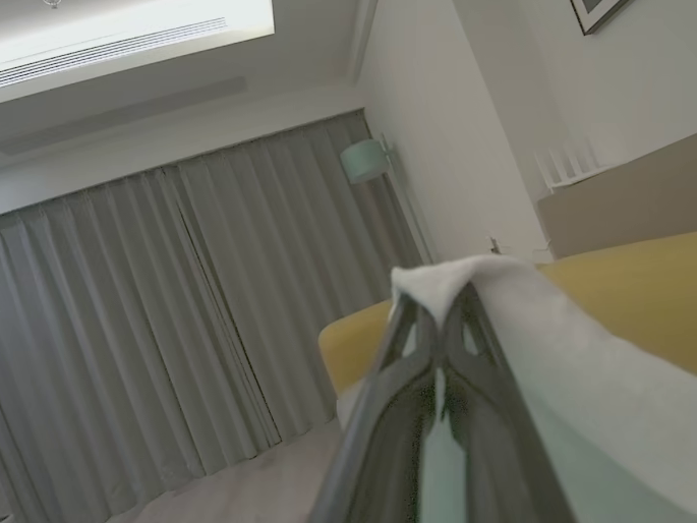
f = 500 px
Depth reading at the spot at (81, 256)?
A) 357 centimeters
B) 643 centimeters
A
So is the spot at (165, 351) further from the camera than 150 centimeters, would you say?
A) No
B) Yes
B
In this picture, how far from the camera is the spot at (467, 237)?
A) 943 centimeters
B) 263 centimeters
C) 139 centimeters
D) 498 centimeters
B
What is the depth value of the spot at (207, 433)?
A) 241 centimeters
B) 350 centimeters
B
Which lies at a shorter distance from the camera: the spot at (263, 304) or the spot at (625, 309)?
A) the spot at (625, 309)
B) the spot at (263, 304)
A
